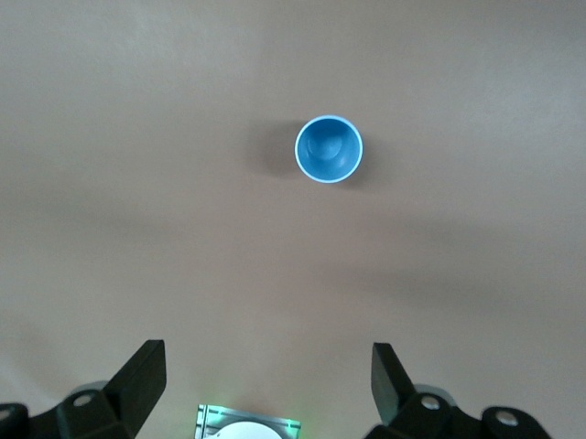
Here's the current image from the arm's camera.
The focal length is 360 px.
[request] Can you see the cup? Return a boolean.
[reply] true
